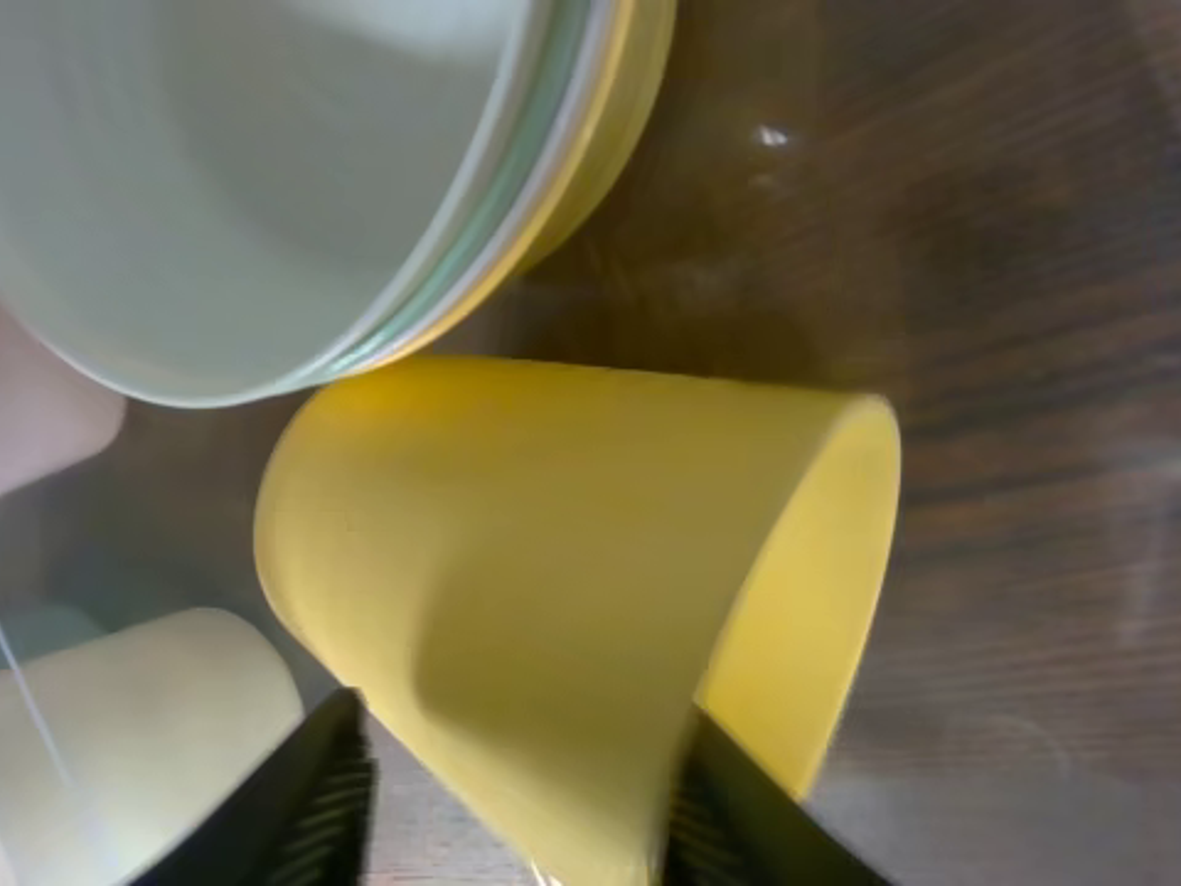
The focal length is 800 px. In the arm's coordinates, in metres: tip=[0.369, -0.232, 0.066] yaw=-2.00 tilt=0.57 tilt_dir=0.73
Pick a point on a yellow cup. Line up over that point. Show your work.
Yellow cup: pixel (574, 545)
Spot straight below the gripper: (694, 547)
Offset right in the image ~ 0.008 m (as if seen from straight overhead; perspective puts the point's pixel left of the landing spot)
Offset up in the image ~ 0.024 m
Image right, in the arm's axes = (cos(yaw), sin(yaw)) = (cos(-2.00), sin(-2.00)) = (-0.416, -0.909)
Image up, in the arm's axes = (-sin(yaw), cos(yaw)) = (0.909, -0.416)
Move = offset right * image right + offset up * image up = 0.008 * (-0.416, -0.909) + 0.024 * (0.909, -0.416) = (0.018, -0.017) m
New position = tip + move = (0.369, -0.232) + (0.018, -0.017) = (0.387, -0.249) m
Length of the move = sqrt(0.018**2 + (-0.017)**2) = 0.025 m
Already lined up (within 0.02 m)? 0.025 >= 0.02, so no
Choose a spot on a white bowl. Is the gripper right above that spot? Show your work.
White bowl: pixel (207, 161)
Spot straight below the gripper: (694, 547)
Offset right in the image ~ -0.084 m
Offset up in the image ~ 0.071 m
Image right, in the arm's axes = (cos(yaw), sin(yaw)) = (cos(-2.00), sin(-2.00)) = (-0.416, -0.909)
Image up, in the arm's axes = (-sin(yaw), cos(yaw)) = (0.909, -0.416)
Move = offset right * image right + offset up * image up = -0.084 * (-0.416, -0.909) + 0.071 * (0.909, -0.416) = (0.099, 0.047) m
New position = tip + move = (0.369, -0.232) + (0.099, 0.047) = (0.468, -0.185) m
Length of the move = sqrt(0.099**2 + 0.047**2) = 0.110 m
Lined up (within 0.02 m)? 0.110 >= 0.02, so no
